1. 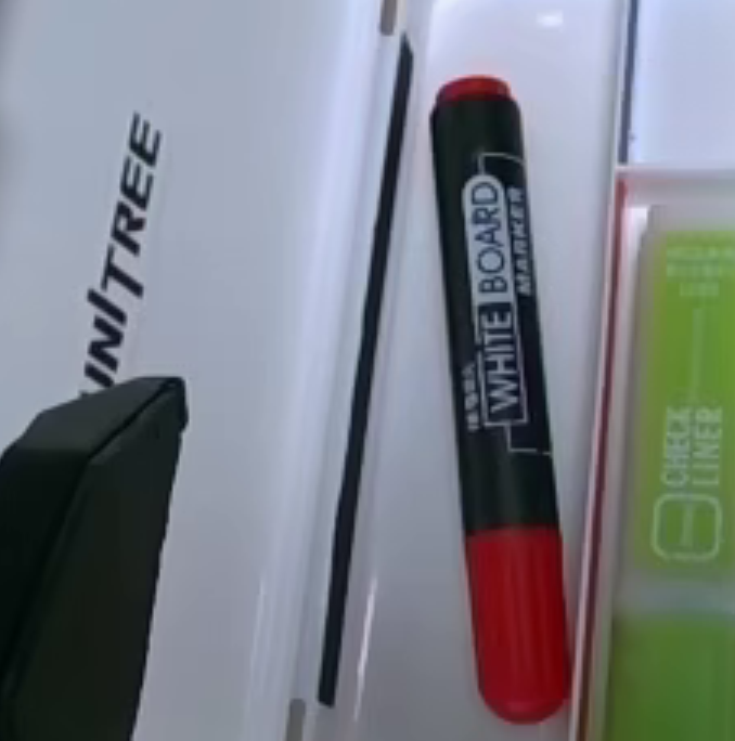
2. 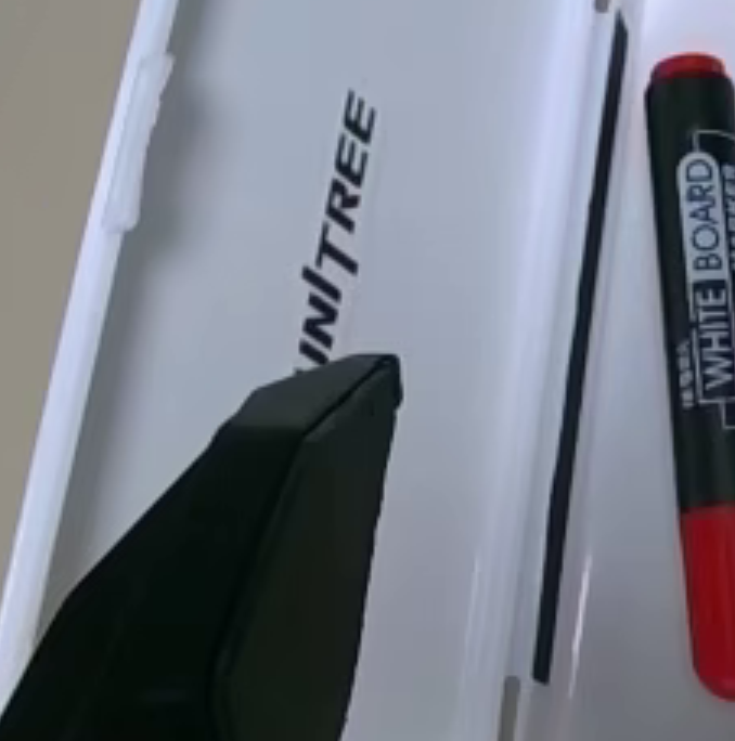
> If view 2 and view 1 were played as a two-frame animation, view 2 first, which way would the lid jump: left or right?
left
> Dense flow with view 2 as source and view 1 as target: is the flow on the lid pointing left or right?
left
